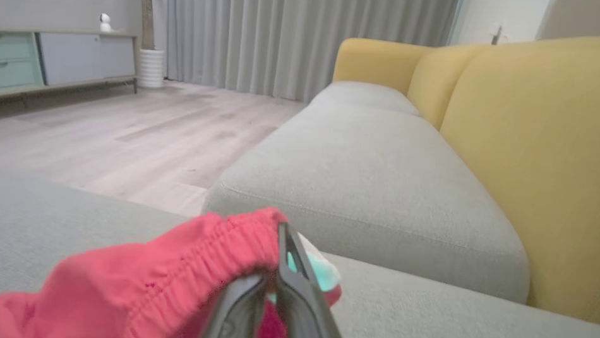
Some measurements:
I'm wondering how far the spot at pixel (124, 62) is from the spot at pixel (54, 44). I need it in feet. Digits only. -> 2.3
In three-dimensional space, how far apart are the spot at pixel (243, 107) and the spot at pixel (173, 16)? I need it in feet. Digits only. -> 5.6
Need to know how much deeper the spot at pixel (173, 16) is than the spot at pixel (131, 62). I need it in feet. Digits only. -> 3.1
Please determine how far apart the spot at pixel (258, 67) and the spot at pixel (131, 62) are. I need it in feet. Digits only. -> 4.7
What's the distance to the spot at pixel (536, 332) from the camera position? I need it in feet. Digits only. -> 0.9
What's the z-distance of the spot at pixel (243, 107) from the camera? I need it in feet. Digits only. -> 9.7
